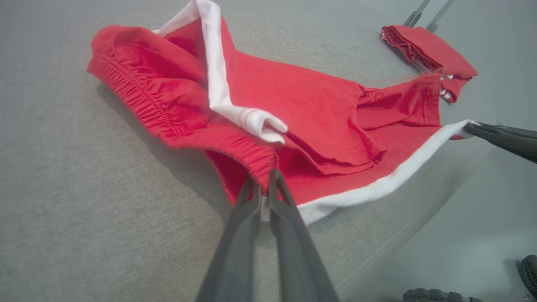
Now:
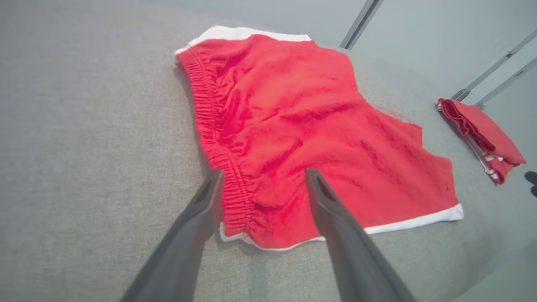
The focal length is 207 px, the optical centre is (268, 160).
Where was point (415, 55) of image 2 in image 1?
out of view
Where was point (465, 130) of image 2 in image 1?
[412, 55]
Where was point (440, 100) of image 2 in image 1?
[383, 29]
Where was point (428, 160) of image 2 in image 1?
[371, 97]
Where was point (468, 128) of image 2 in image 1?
[414, 53]
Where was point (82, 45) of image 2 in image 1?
out of view
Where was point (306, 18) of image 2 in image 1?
out of view
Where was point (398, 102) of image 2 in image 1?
[337, 41]
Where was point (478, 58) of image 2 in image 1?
out of view
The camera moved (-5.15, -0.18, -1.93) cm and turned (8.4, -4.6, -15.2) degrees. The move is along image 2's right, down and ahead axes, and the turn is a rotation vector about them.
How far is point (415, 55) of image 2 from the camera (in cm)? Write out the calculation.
Match in image 1: out of view, so can't triangulate
Depth ≈ 92.2 cm
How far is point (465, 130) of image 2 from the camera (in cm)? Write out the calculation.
Match in image 1: (412, 55)
Lens distortion: too large to triangulate
Depth ≈ 37.0 cm
